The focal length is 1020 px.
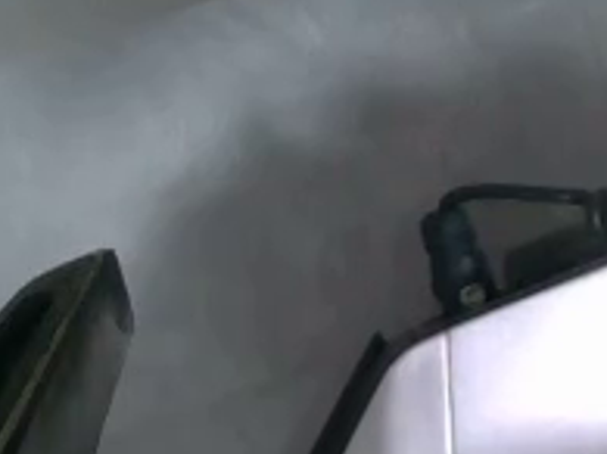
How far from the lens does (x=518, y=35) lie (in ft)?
2.171

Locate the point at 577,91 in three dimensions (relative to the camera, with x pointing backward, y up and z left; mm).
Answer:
(-660, 89, -180)

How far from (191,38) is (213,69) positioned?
0.023m

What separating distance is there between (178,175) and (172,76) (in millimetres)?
62

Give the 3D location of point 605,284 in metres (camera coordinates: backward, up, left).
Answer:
(-0.421, -0.024, -0.128)

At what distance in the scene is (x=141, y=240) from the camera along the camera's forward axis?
26.17 inches

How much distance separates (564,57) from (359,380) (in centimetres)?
30.8

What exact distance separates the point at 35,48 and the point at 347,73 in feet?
0.667

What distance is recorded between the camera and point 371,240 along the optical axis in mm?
664

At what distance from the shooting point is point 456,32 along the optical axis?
66.2 cm

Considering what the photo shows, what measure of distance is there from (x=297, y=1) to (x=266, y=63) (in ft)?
0.143

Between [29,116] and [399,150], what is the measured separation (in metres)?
0.230

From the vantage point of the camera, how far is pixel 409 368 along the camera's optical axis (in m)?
0.429

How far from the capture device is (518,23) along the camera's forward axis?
662 mm

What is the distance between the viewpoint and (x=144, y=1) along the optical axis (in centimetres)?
52.5

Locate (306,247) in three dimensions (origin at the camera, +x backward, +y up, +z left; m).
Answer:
(-0.664, -0.014, -0.004)

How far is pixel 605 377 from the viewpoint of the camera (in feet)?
1.393

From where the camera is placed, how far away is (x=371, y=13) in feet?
2.175
